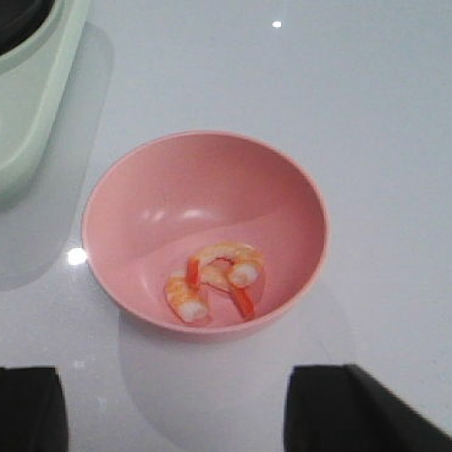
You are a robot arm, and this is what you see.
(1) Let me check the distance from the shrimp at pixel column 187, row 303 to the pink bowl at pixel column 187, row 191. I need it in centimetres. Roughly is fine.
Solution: 7 centimeters.
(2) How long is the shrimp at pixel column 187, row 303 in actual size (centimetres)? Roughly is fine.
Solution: 3 centimeters.
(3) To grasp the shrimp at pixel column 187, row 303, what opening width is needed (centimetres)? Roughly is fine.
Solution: 2 centimeters.
